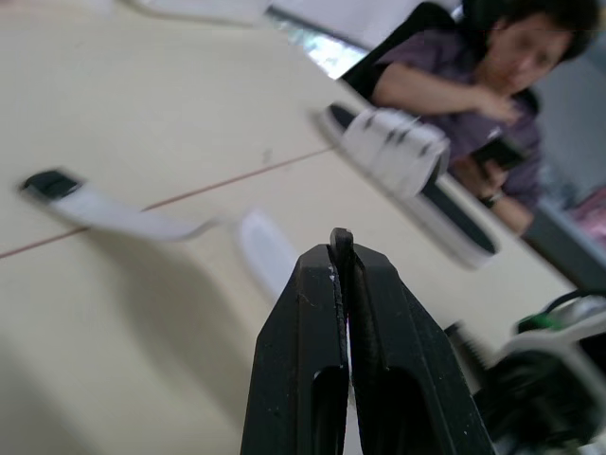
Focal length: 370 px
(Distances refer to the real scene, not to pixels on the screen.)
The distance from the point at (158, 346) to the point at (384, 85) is 87.9 cm.
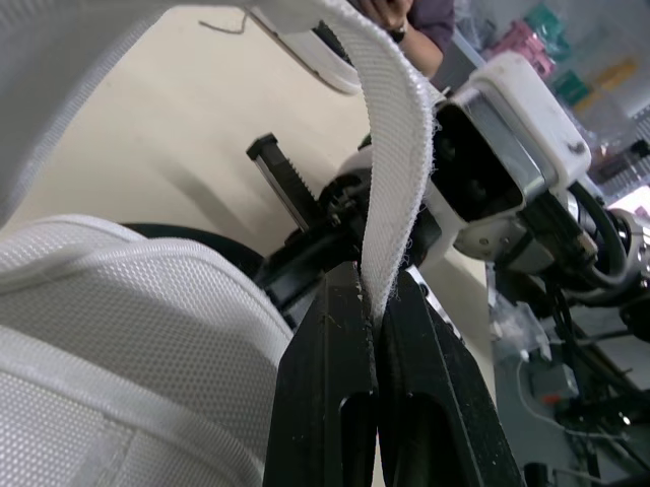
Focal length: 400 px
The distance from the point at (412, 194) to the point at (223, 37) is 28.3 cm.
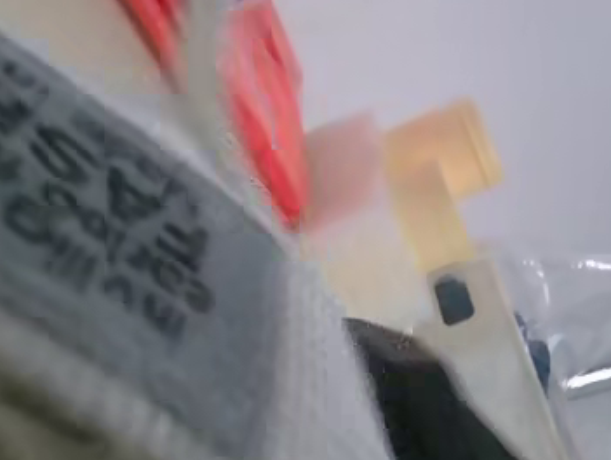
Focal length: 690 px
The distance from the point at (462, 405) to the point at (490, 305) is 36.1 cm.
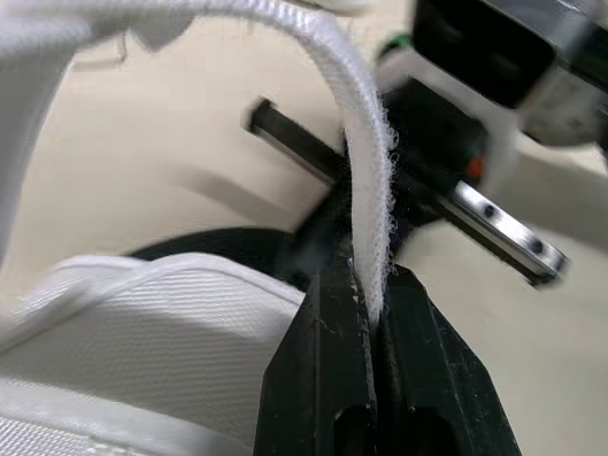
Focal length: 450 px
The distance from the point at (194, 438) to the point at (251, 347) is 2.2 cm.
